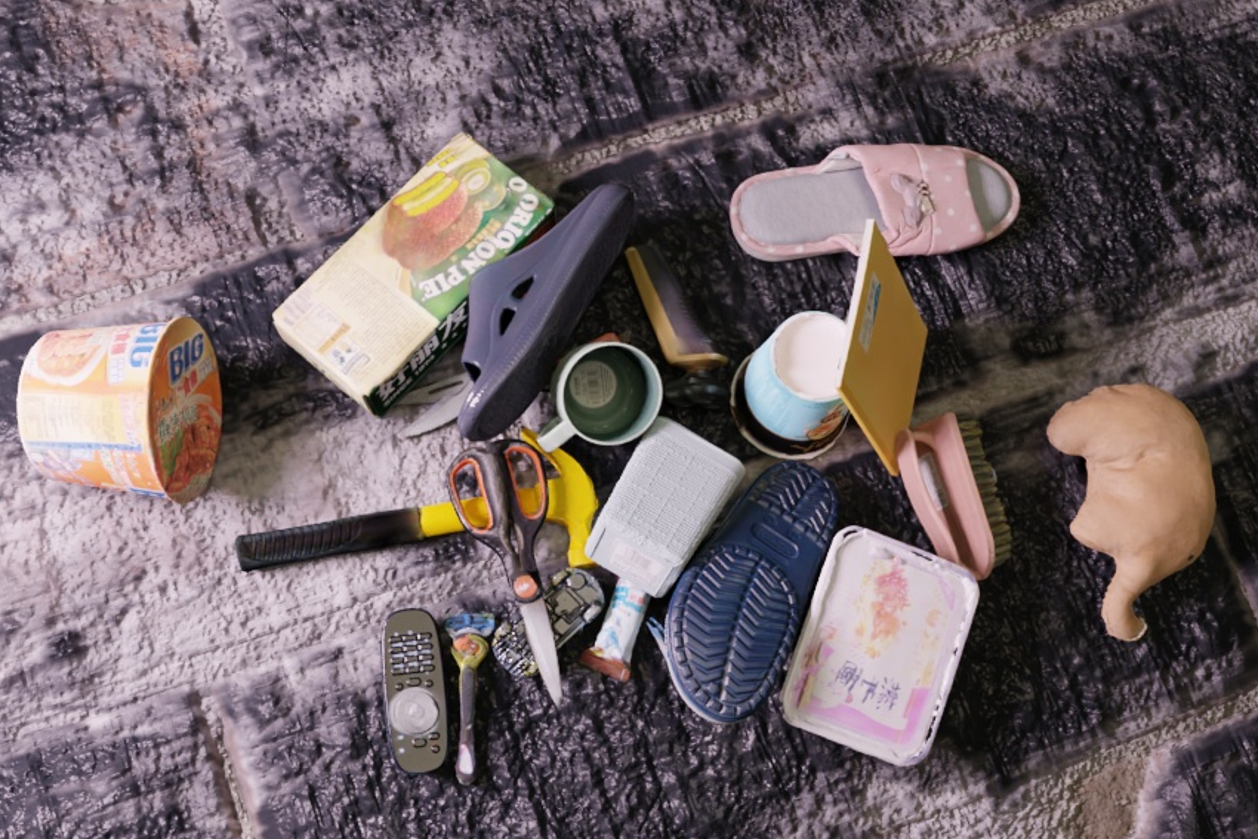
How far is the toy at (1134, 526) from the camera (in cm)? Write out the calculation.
Opposite edges: (1085, 394), (1144, 633)
True span ≈ 21.7 cm
Span in the image = √((1144 − 1085)² + (633 − 394)²) = 246 px
Focal length ≈ 1360 px
Distance = focal length × true span ÷ span in the image = 1360 × 21.7 ÷ 246 = 120.0 cm
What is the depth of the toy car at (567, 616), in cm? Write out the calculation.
Opposite edges: (500, 665), (595, 577)
True span ≈ 10.9 cm
Span in the image = √((595 − 500)² + (665 − 577)²) = 129 px
Distance = focal length × true span ÷ span in the image = 1360 × 10.9 ÷ 129 = 114.9 cm
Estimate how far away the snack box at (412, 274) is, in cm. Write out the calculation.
Opposite edges: (320, 371), (517, 174)
True span ≈ 24.1 cm
Span in the image = √((517 − 320)² + (371 − 174)²) = 279 px
Distance = focal length × true span ÷ span in the image = 1360 × 24.1 ÷ 279 = 117.5 cm
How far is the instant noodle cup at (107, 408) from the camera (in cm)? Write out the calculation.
Opposite edges: (17, 408), (222, 408)
True span ≈ 16.5 cm
Span in the image = 222 − 17 = 205 px
Distance = focal length × true span ÷ span in the image = 1360 × 16.5 ÷ 205 = 109.5 cm
